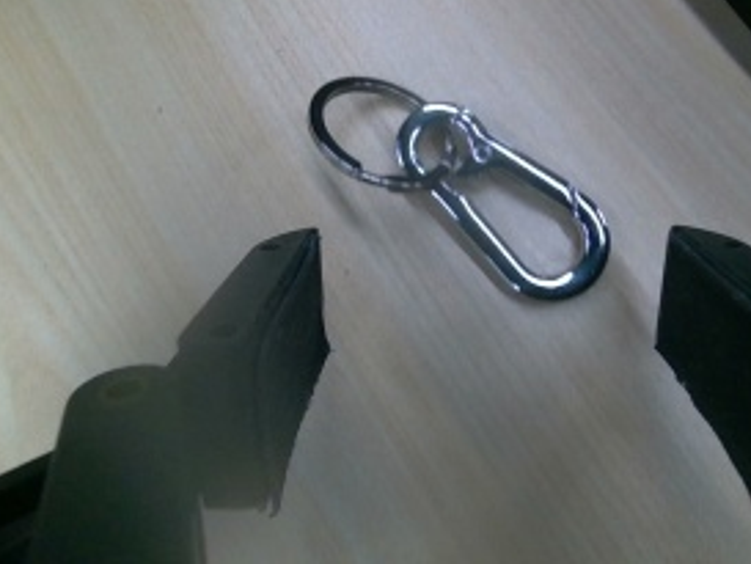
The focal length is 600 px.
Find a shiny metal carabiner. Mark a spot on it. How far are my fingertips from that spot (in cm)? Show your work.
Where the fingertips would meet: at (486, 268), depth ~ 11.2 cm
Shiny metal carabiner: at (477, 152), depth ~ 12.4 cm
Forward = object depth - fingertip depth = 12.4 - 11.2 = 1.2 cm
Right of the fingertips ~ -0.1 cm
Down from the fingertips ~ -2.3 cm
Distance = sqrt(forward**2 + right**2 + down**2) = sqrt(1.2**2 + (-0.1)**2 + (-2.3)**2) = 2.6 cm
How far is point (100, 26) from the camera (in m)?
0.133
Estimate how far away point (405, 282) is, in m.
0.122
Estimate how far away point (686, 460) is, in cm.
11.5
